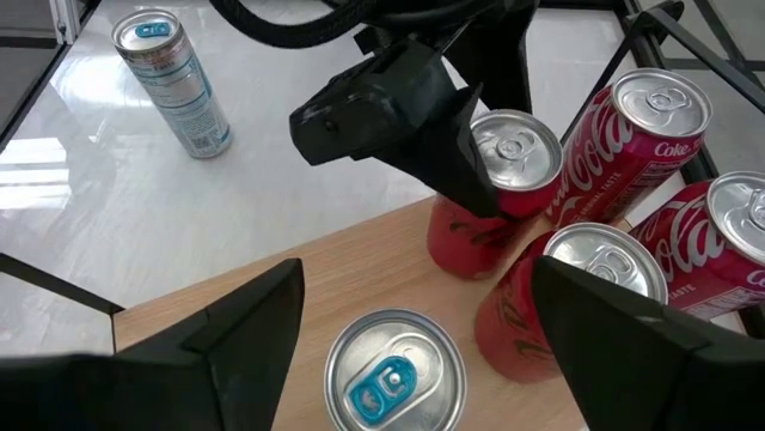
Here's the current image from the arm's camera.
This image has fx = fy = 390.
Input: Side of the blue-tabbed silver can at (150, 40) with respect to the end effector: left or right?
Output: left
Input: how much to move the arm left or right and up or down so it lines up with the blue-topped can at (395, 378)
Give it in cm. Just the number. Positive means right and up.
Output: [-0.5, -4.9]
Input: Would moving the gripper 50 cm in its pointing direction leave it still before the blue-tabbed silver can at (150, 40)? Write 1 for yes and 0 for no.
Output: 0
Input: Is the blue-tabbed silver can at (150, 40) higher or lower than the gripper's aim point in the wrist camera, and by what distance in cm? Just the number. Count up as positive.
Output: 7.7
Input: Give the along-axis distance from the fingertip plane to the blue-topped can at (395, 378). Give it in cm. Just the number.
Output: 1.5
